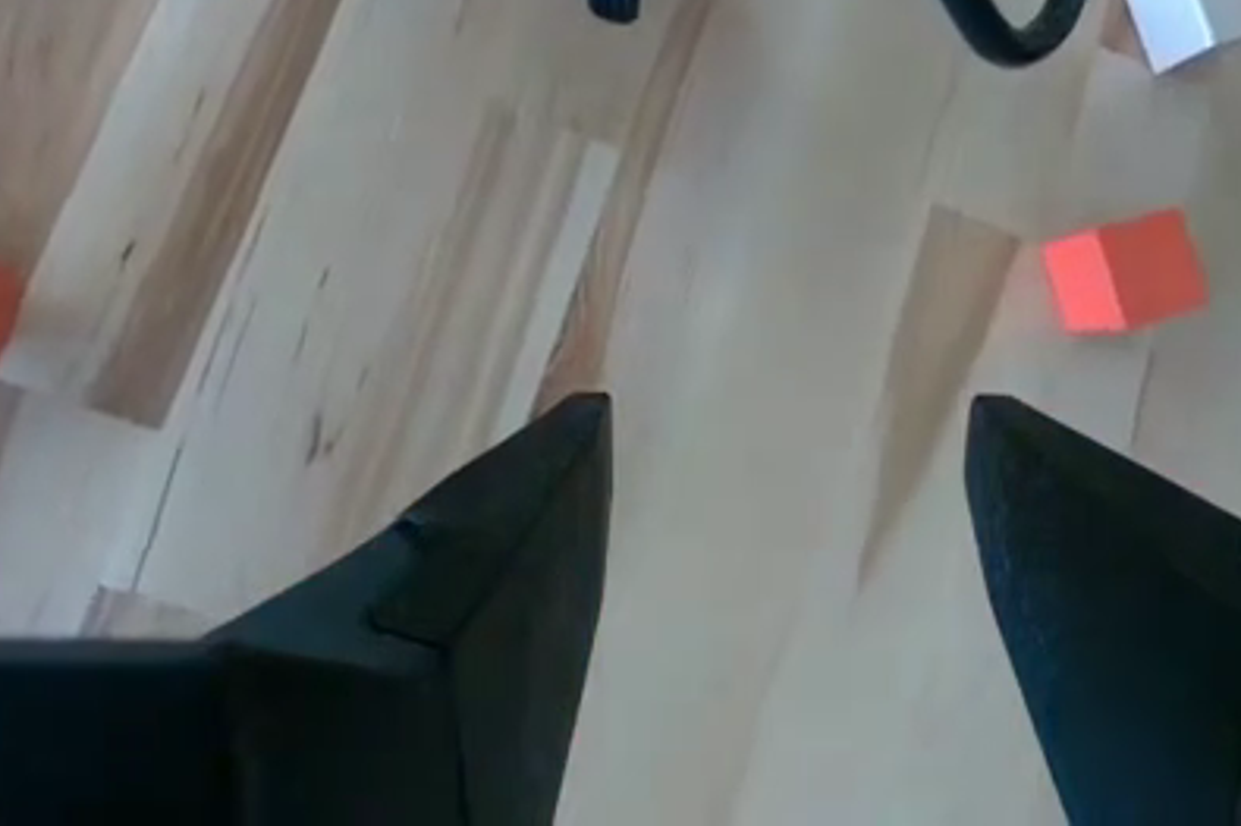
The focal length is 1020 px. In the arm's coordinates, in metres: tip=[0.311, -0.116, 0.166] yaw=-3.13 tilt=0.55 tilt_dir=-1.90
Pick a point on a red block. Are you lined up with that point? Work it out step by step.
Red block: at (1123, 265)
Where the gripper would land: (625, 441)
Offset right in the picture ≈ 0.136 m
Offset up in the picture ≈ 0.048 m
Picture right, in the arm's axes = (cos(yaw), sin(yaw)) = (cos(-3.13), sin(-3.13)) = (-1.000, -0.012)
Picture up, in the arm's axes = (-sin(yaw), cos(yaw)) = (0.012, -1.000)
Move = offset right × picture right + offset up × picture up = 0.136 × (-1.000, -0.012) + 0.048 × (0.012, -1.000) = (-0.135, -0.050) m
Target = tip + move = (0.311, -0.116) + (-0.135, -0.050) = (0.176, -0.166) m
Length of the move = √((-0.135)² + (-0.050)²) = 0.144 m
Lined up (within 0.02 m)? 0.144 ≥ 0.02, so no
